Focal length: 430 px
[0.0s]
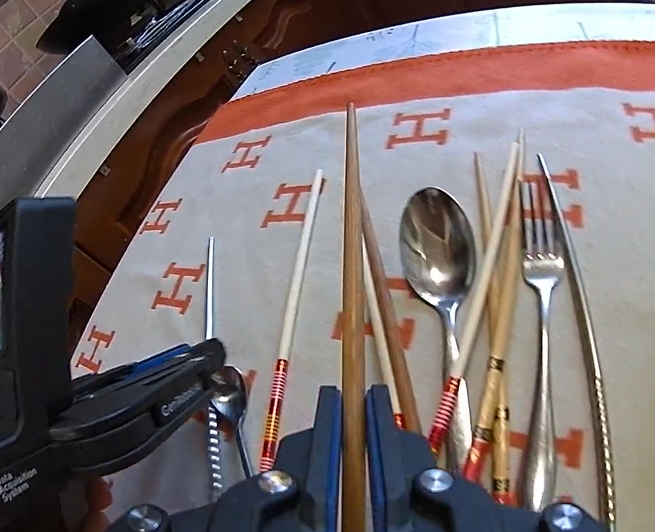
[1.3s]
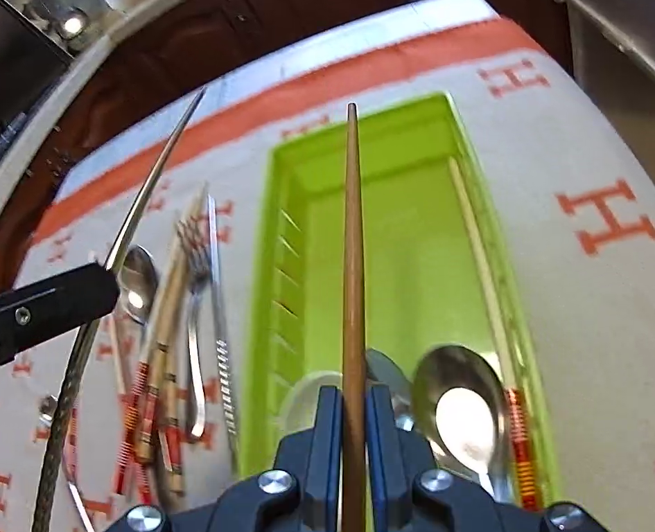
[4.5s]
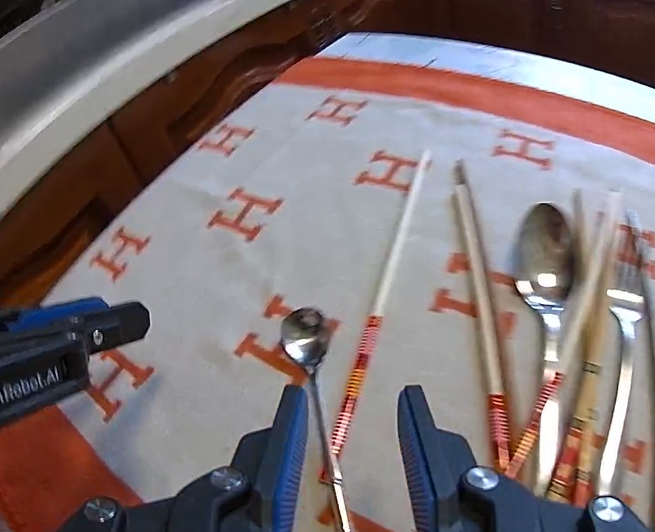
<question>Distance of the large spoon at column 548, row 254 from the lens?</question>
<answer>0.209 meters or so.</answer>
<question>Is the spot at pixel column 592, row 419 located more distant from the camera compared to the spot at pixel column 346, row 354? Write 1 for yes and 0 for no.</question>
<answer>0</answer>
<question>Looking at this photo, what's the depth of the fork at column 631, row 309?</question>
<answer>0.193 meters, roughly.</answer>
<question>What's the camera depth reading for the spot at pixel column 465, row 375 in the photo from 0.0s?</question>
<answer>Approximately 0.180 meters.</answer>
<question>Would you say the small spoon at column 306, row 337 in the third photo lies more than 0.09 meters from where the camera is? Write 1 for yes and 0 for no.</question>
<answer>1</answer>
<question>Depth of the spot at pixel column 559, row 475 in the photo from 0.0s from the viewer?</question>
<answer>It's about 0.135 meters away.</answer>
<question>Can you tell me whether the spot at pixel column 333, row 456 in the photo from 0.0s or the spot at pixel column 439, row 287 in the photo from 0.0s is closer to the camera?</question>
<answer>The nearer one is the spot at pixel column 333, row 456 in the photo from 0.0s.</answer>
